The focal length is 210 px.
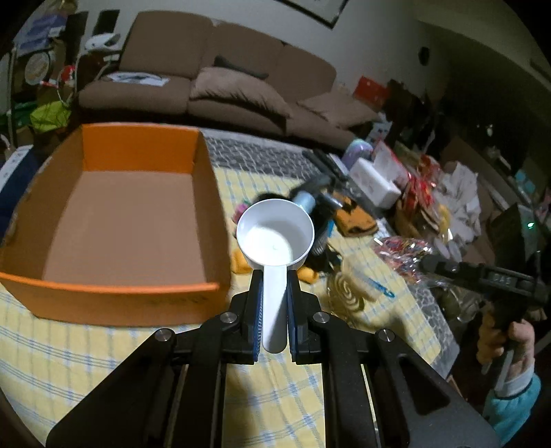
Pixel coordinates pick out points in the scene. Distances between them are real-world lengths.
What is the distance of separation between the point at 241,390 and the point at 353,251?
1.112 ft

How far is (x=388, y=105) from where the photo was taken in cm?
186.5

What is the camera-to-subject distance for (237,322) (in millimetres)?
79

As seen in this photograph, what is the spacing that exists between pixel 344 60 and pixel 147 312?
2.417m

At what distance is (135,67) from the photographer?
90.9 centimetres

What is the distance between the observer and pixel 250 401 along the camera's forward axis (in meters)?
0.161

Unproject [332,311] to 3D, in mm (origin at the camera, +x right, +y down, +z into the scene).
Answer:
(87, 133, 290)

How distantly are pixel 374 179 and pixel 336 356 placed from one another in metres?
0.636

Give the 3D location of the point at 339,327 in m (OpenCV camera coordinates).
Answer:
(0.026, 0.042, 0.076)

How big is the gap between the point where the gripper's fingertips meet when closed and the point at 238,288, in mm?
150

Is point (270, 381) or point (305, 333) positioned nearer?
point (305, 333)

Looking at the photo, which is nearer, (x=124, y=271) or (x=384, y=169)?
(x=124, y=271)

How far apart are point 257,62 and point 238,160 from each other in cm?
127.6

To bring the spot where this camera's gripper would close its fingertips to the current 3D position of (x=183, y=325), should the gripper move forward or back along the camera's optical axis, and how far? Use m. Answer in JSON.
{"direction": "forward", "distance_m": 0.066}

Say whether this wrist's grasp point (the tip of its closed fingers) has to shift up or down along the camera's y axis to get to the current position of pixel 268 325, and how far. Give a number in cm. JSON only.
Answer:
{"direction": "down", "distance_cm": 2.0}

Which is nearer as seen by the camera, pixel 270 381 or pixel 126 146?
pixel 270 381

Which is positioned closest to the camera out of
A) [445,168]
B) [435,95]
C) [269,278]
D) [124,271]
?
[269,278]

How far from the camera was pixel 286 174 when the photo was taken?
54.7cm

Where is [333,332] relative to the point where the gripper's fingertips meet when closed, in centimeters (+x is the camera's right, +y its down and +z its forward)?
(2.4, 0.8, -5.8)

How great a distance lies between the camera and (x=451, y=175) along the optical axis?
3.889 feet

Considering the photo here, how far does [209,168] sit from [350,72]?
7.560 feet

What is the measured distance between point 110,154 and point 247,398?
420mm

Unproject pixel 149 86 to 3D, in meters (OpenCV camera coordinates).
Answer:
(-0.593, -0.645, 0.731)

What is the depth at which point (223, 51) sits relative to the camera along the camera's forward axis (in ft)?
3.645

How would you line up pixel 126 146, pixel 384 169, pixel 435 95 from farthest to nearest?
pixel 435 95 > pixel 384 169 > pixel 126 146

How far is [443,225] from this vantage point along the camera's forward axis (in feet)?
1.876

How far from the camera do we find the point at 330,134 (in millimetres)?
1306
